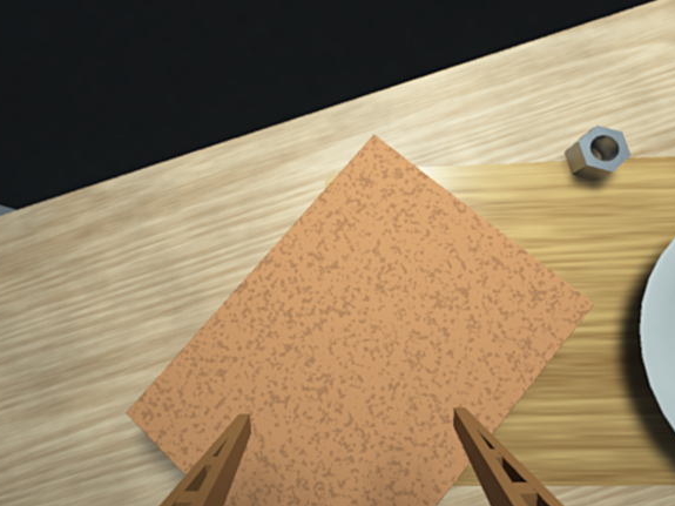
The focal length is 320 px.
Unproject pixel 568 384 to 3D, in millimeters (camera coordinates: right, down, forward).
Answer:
(165, 93, 223)

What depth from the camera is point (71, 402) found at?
0.242 m

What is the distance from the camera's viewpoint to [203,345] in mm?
199

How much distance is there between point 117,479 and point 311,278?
20.9 cm

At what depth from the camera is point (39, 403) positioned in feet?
0.798

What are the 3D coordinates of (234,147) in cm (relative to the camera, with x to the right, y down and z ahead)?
(-8.5, -8.7, 26.9)

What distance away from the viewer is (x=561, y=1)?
0.579 m

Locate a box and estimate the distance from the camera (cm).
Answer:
[362, 358], 19.2 cm

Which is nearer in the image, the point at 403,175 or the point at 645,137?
the point at 403,175

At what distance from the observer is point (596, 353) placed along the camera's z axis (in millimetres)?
225

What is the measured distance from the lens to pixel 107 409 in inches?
9.42

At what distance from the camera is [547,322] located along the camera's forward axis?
18.9 centimetres

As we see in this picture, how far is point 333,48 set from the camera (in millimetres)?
521

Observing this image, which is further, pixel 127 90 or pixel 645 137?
pixel 127 90

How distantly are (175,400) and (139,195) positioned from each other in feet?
0.551

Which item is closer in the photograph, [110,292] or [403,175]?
[403,175]

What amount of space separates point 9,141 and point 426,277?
2.152 feet

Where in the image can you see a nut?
(606,148)

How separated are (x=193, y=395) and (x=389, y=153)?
0.196m
